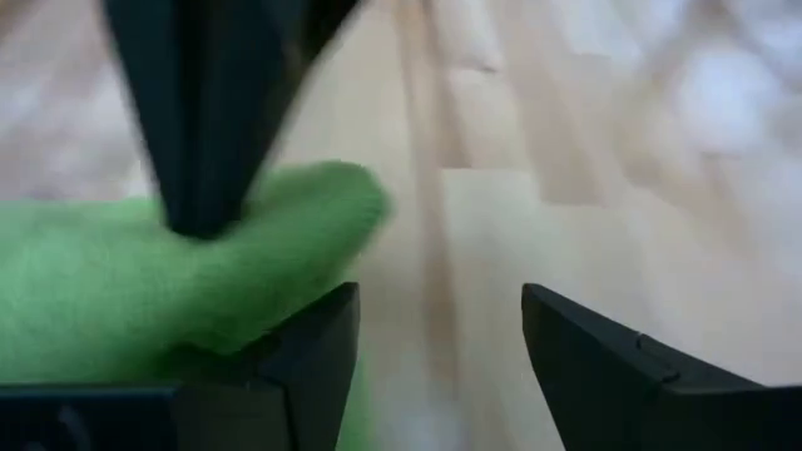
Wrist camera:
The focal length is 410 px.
Distance from the fingertips to the green towel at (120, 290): 7 centimeters.
